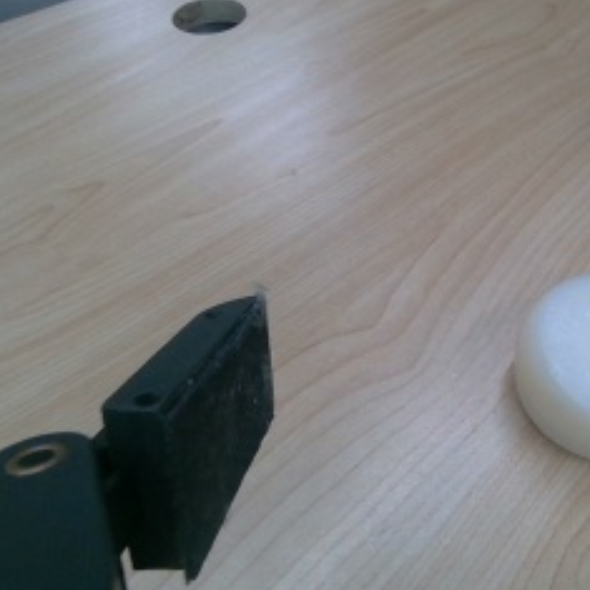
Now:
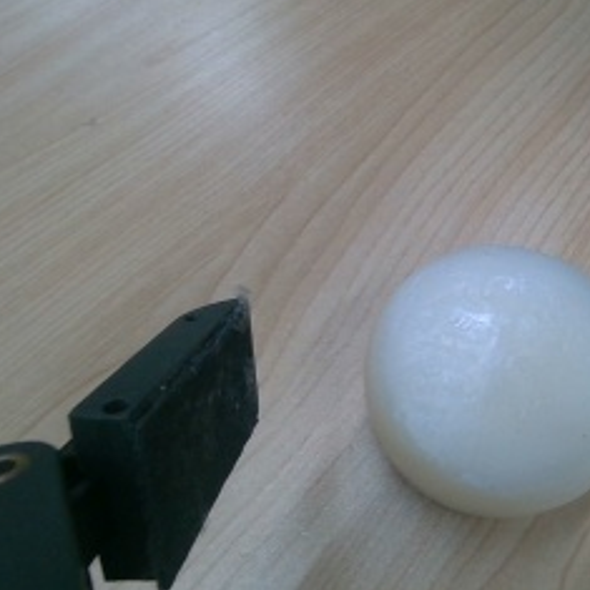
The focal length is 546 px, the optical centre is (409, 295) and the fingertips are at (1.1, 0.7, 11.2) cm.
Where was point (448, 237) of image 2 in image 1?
[559, 274]
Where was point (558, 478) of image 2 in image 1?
out of view
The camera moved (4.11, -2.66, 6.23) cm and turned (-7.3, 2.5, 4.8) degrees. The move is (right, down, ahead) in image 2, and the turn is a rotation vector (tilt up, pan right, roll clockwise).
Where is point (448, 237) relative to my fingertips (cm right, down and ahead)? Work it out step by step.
Same point in image 1: (559, 274)
Lens distortion: small
Corrected for the turn = (559, 274) rotated by (7.3, -2.5, -4.8) degrees = (530, 193)
Disparity in x = 530 - 448 = 82 px
Pixels from centre = 530 - 409 = 121 px
Depth = (focal length * move right - pixels from centre * move ahead) / disparity = (546 * 4.11 - 121 * 6.23) / 82 = (2244.06 - 753.83) / 82 = 1490.23 / 82 = 18.2 cm
Right of the camera = (x - centre x) * depth / focal length = (448 - 409) * 18.2 / 546 = 1.3 cm
Down from the camera = (y - centre y) * depth / focal length = (237 - 295) * 18.2 / 546 = -1.9 cm
Offset = (right, down, depth) - fingertips = (1.3, -1.9, 18.2) - (1.1, 0.7, 11.2) = (0.2, -2.6, 7.0) cm
If I closed now, would that point be between the fingertips? no
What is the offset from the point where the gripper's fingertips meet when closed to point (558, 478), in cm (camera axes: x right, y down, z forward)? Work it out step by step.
Same point in image 1: out of view, so can't triangulate
Depth by eye: about 11.3 cm
Right of the camera = (x - centre x) * depth / focal length = (558 - 409) * 11.3 / 546 = 3.1 cm
Down from the camera = (y - centre y) * depth / focal length = (478 - 295) * 11.3 / 546 = 3.8 cm
Offset = (right, down, depth) - fingertips = (3.1, 3.8, 11.3) - (1.1, 0.7, 11.2) = (2.0, 3.1, 0.1) cm
If I closed now, would that point be between the fingertips? no
